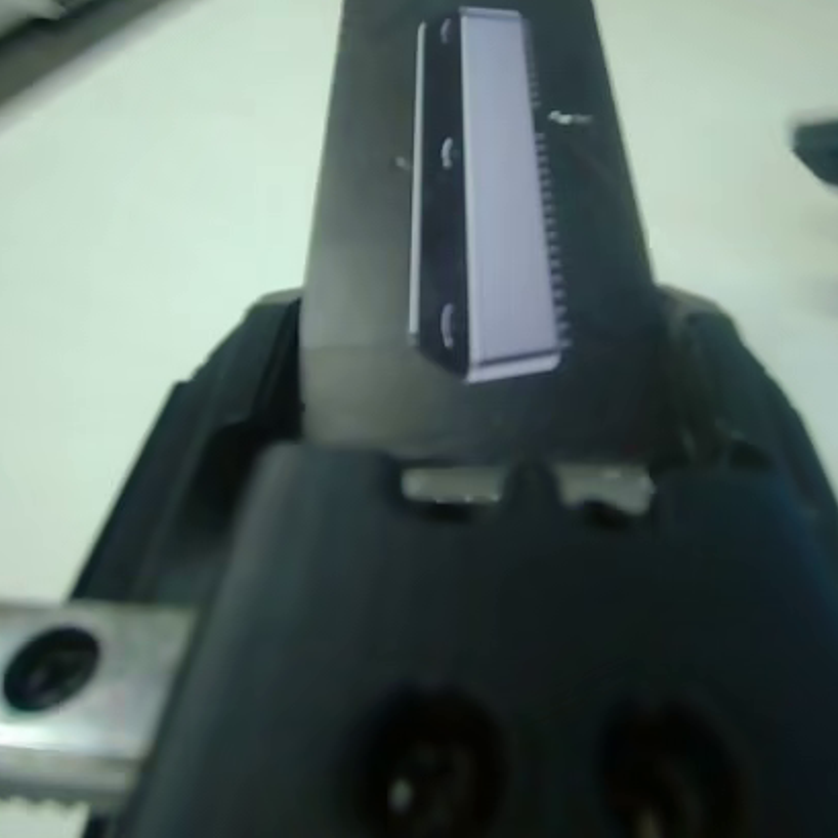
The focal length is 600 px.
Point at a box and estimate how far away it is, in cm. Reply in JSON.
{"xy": [484, 326], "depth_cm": 9.4}
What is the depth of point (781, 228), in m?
0.371
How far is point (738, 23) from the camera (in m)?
0.550
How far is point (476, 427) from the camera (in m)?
0.087
